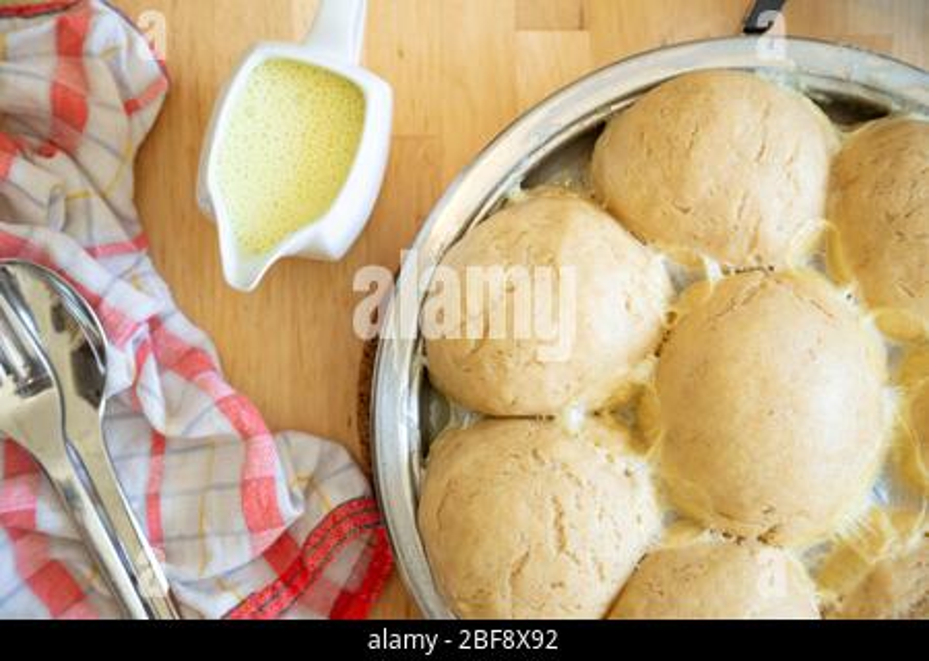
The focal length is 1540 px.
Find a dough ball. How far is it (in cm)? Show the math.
Location: (771, 407)
Edges: (764, 540), (779, 275)
Size in the image = sqrt((779 - 764)^2 + (540 - 275)^2) = 265 px
Physical size ≈ 9.9 cm
Depth = focal length * physical size / size in the image = 1540 * 9.9 / 265 = 57.5 cm
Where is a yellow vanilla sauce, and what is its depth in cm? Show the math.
Location: (287, 151)
Edges: (246, 250), (321, 69)
Size in the image = sqrt((321 - 246)^2 + (250 - 69)^2) = 196 px
Physical size ≈ 8.4 cm
Depth = focal length * physical size / size in the image = 1540 * 8.4 / 196 = 66.0 cm
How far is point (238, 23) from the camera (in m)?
0.711
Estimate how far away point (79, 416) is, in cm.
67.8
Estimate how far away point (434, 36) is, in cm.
70.5
